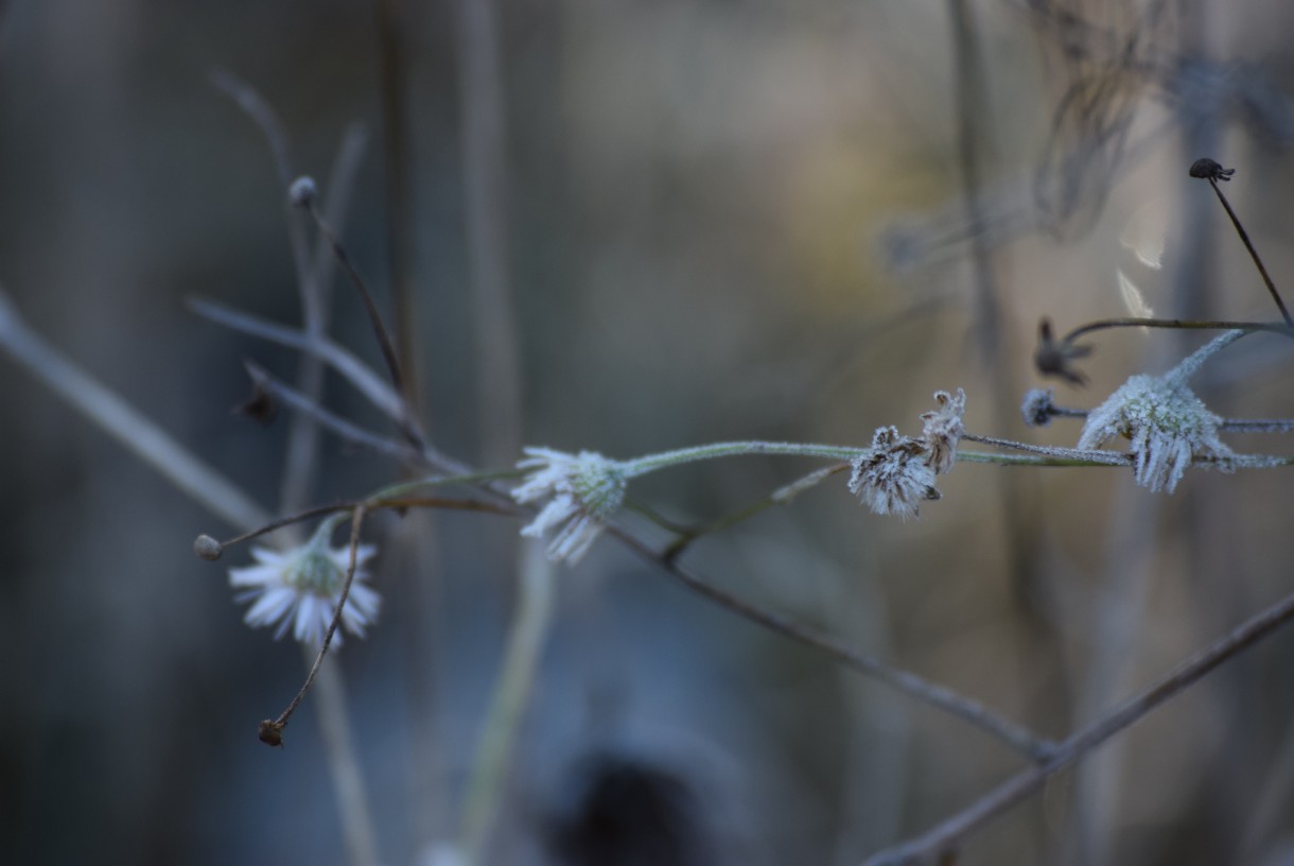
how wide would u say the branching twig at 853,655 is
Give it in millimetres. Roughly is fine. 2 millimeters.
